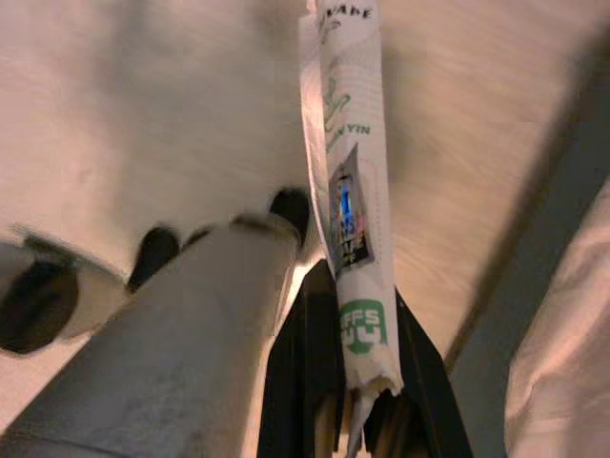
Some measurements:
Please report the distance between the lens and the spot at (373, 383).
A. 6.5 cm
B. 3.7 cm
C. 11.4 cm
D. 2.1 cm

A

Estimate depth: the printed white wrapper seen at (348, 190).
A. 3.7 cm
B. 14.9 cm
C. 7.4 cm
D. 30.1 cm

C

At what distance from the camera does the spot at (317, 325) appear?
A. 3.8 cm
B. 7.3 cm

B

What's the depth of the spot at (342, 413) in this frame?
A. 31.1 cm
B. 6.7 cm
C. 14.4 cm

B

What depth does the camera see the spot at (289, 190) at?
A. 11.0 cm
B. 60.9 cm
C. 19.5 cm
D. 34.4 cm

B

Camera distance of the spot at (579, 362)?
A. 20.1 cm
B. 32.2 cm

B

